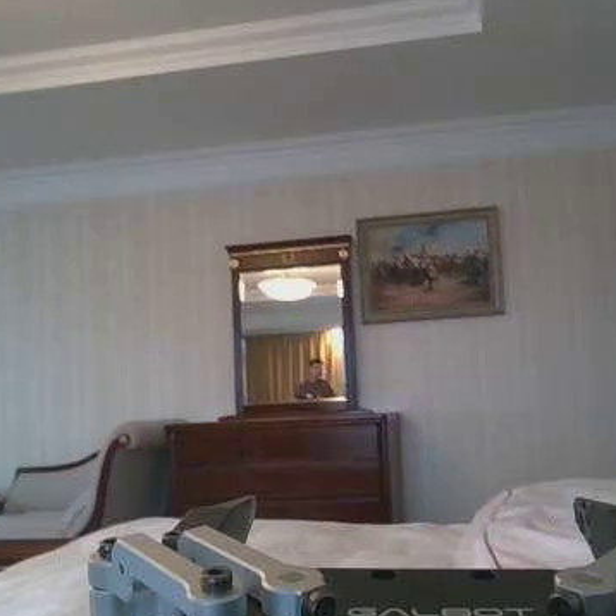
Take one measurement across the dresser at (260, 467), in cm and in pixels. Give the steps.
Actual size ≈ 112.8 cm
Edges: (172, 467), (398, 467)
Size in the image = 398 - 172 = 226 px
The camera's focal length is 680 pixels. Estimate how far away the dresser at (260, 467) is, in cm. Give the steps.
Distance from the camera = focal length * actual size / size in the image = 680 * 112.8 / 226 = 339.4 cm
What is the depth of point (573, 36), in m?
2.85
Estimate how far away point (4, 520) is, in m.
3.45
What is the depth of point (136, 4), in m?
2.65
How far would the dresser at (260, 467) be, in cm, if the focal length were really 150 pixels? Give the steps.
Distance from the camera = focal length * actual size / size in the image = 150 * 112.8 / 226 = 74.9 cm
